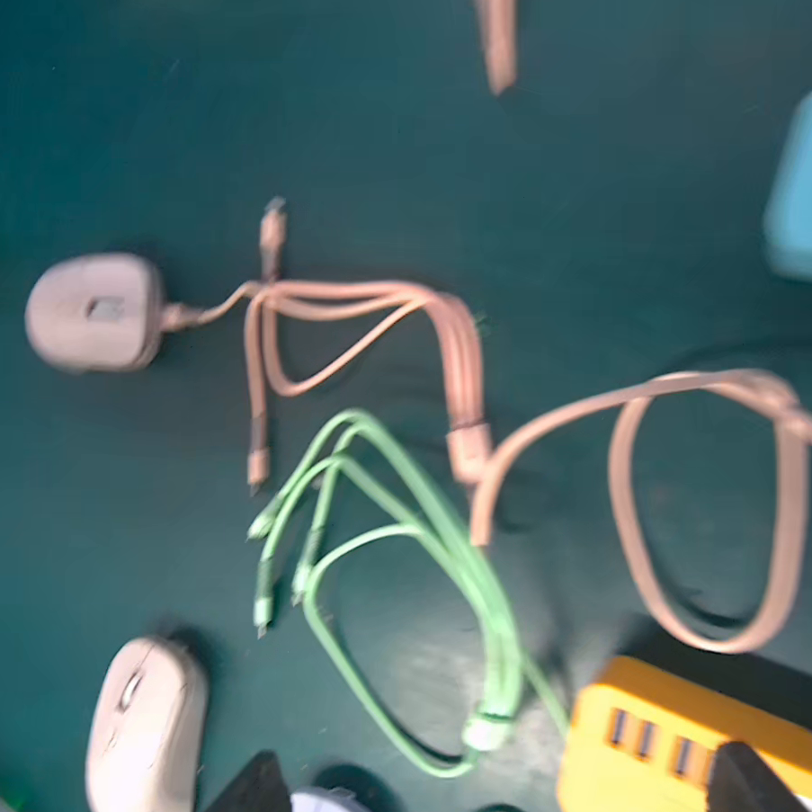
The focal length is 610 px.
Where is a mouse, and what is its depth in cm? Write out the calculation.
Location: (145, 738)
Edge pixels: (90, 736), (199, 750)
Size in the image = sqrt((199 - 90)^2 + (750 - 736)^2) = 110 px
True size: about 5.8 cm
Distance from the camera = focal length * true size / size in the image = 610 * 5.8 / 110 = 32.2 cm
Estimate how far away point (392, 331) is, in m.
0.291
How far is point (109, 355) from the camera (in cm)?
35.1
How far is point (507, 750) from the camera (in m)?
0.259
